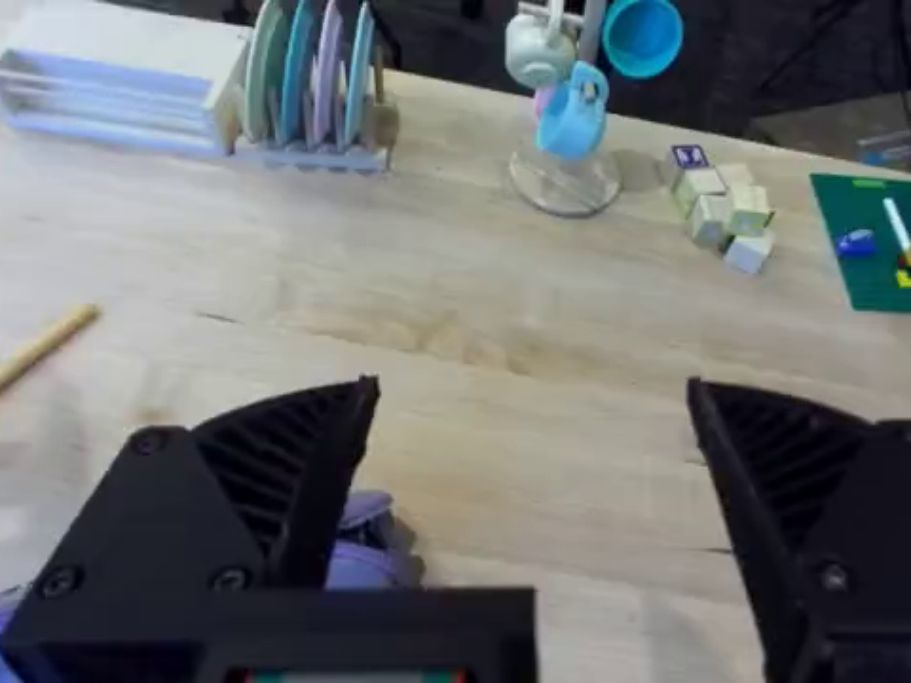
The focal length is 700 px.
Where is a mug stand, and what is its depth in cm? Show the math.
Location: (570, 188)
Opposite edges: (509, 174), (619, 188)
Apparent size = sqrt((619 - 509)^2 + (188 - 174)^2) = 111 px
Physical size ≈ 9.9 cm
Depth = focal length * physical size / apparent size = 700 * 9.9 / 111 = 62.4 cm
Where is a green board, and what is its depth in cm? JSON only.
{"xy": [849, 196], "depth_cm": 66.5}
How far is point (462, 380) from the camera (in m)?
0.507
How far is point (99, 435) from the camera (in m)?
0.451
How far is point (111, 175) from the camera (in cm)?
56.8
